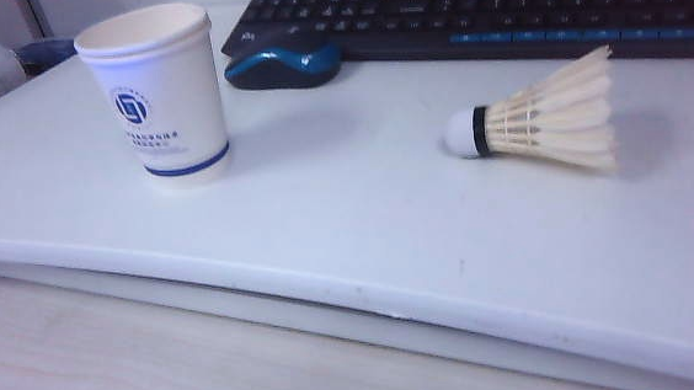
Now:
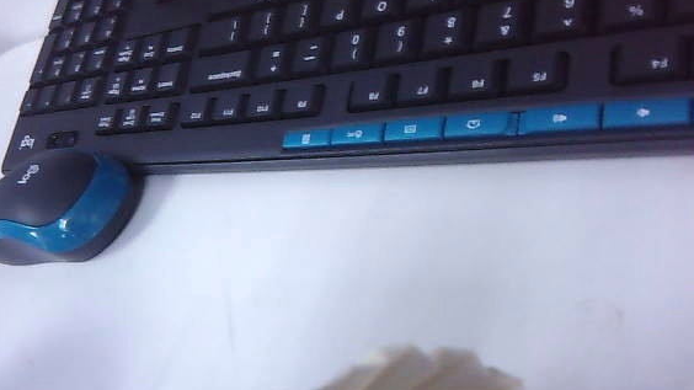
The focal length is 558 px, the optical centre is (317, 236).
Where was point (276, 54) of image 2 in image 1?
[446, 2]
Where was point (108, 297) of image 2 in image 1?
[331, 100]
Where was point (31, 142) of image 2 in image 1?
[252, 36]
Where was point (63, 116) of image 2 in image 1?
[283, 23]
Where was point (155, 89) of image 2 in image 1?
[360, 13]
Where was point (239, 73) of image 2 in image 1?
[421, 8]
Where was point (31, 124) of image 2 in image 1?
[251, 27]
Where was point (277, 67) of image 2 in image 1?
[447, 7]
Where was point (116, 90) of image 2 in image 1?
[328, 12]
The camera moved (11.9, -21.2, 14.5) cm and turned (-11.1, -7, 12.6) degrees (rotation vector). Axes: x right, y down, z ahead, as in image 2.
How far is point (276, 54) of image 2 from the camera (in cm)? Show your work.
In image 1: (446, 2)
Lens distortion: small
Without the rotation = (446, 2) rotated by (11.1, 7, -12.6) degrees = (463, -184)
Parallax in y = -184 - 54 = -238 px
Pixels from centre = -184 - 236 = -420 px
Depth = (focal length × move down - pixels from centre × move ahead) / parallax = (558 × (-21.2) - (-420) × 14.5) / (-238) = (-11829.6 - (-6090)) / (-238) = -5739.6 / (-238) = 24.1 cm
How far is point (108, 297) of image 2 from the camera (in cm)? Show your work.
In image 1: (331, 100)
Lens distortion: small
Without the rotation = (331, 100) rotated by (11.1, 7, -12.6) degrees = (358, -30)
Parallax in y = -30 - 297 = -327 px
Pixels from centre = -30 - 236 = -266 px
Depth = (focal length × move down - pixels from centre × move ahead) / parallax = (558 × (-21.2) - (-266) × 14.5) / (-327) = (-11829.6 - (-3857)) / (-327) = -7972.6 / (-327) = 24.4 cm
